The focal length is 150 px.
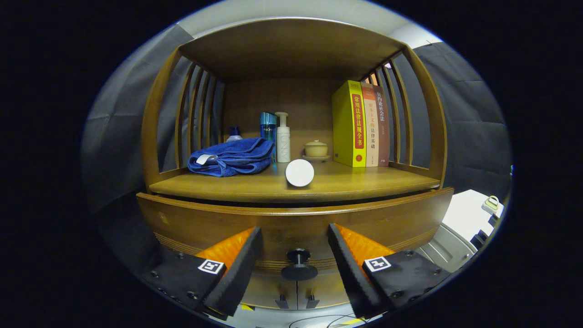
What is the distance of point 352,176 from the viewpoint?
11.06 inches

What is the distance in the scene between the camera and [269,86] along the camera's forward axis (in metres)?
0.535

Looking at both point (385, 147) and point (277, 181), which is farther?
point (385, 147)

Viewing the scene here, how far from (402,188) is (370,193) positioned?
0.065 metres

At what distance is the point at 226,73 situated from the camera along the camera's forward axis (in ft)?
1.331

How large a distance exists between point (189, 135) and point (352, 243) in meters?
0.467

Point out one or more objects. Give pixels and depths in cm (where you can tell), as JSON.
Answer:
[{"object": "white pump bottle", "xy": [283, 139], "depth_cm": 54.3}, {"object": "folded blue towel", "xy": [232, 157], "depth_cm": 32.1}, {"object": "countertop", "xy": [364, 182]}, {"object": "small lidded cup", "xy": [316, 149], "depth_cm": 51.1}, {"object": "blue bottle", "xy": [268, 125], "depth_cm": 50.4}, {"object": "white cylinder", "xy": [299, 172], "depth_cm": 20.9}]

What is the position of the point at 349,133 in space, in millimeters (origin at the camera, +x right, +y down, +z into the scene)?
(161, -128, 419)

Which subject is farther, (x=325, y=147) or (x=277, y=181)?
(x=325, y=147)

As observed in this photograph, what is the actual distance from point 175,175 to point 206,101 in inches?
13.15

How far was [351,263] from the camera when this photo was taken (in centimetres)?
7.6

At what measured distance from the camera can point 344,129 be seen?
0.453m

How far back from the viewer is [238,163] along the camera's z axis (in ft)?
0.995

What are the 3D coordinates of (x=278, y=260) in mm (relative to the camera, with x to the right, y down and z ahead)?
(-22, 133, 158)

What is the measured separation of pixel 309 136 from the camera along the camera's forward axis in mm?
585

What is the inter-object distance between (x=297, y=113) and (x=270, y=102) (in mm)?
128

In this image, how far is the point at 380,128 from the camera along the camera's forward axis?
0.388m
